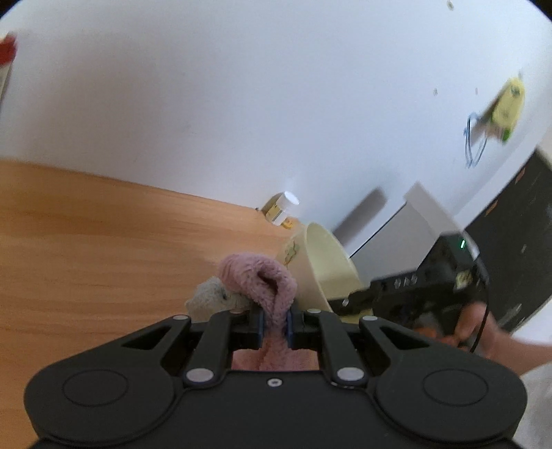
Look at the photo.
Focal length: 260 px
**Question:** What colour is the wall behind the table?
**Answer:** The wall is white.

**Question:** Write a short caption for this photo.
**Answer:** Gripper over a wooden tabletop

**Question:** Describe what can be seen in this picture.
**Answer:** A black gripper is in front of a bunched pink cloth on a wooden surface, with a hand near another black device on the right.

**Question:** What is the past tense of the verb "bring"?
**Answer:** Brought

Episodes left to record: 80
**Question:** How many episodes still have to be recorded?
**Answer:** 80 episodes

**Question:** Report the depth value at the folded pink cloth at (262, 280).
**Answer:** 11.9 centimetres

